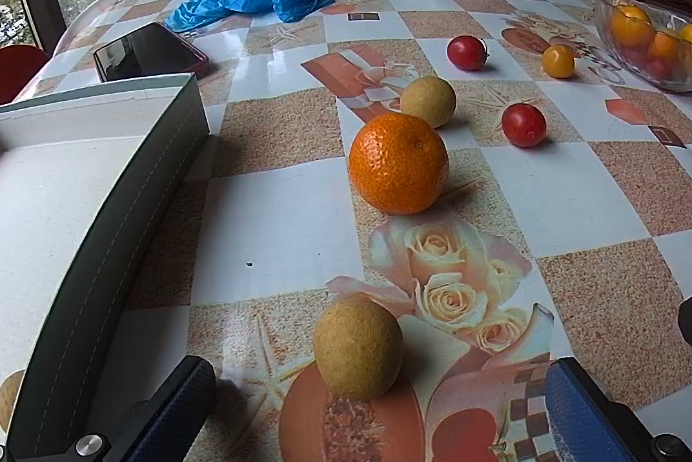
**Question:** When the tomato near [524, 126] and the yellowish fruit near [359, 342] are slid together sideways, which edge of the tomato near [524, 126] makes contact, right or left?
**Answer:** left

**Question:** Is it true that the tomato near [524, 126] is closer to the camera than the yellowish fruit near [359, 342]?
**Answer:** no

**Question:** To make 'the tomato near [524, 126] is ___ the camera than the yellowish fruit near [359, 342]' false, which would you put in the blank, farther from or closer to?
**Answer:** closer to

**Question:** Taking error as where the robot ended minus where it should be, in image x increasing rightward: if it should be at the tomato near [524, 126] but ended at the yellowish fruit near [359, 342], is the error positive or negative?
**Answer:** negative

